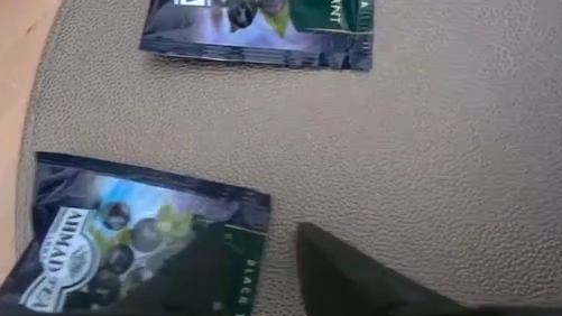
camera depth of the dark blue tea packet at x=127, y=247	10.8 centimeters
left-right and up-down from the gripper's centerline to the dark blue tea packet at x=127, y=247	4.1 centimeters to the left, 0.2 centimeters down
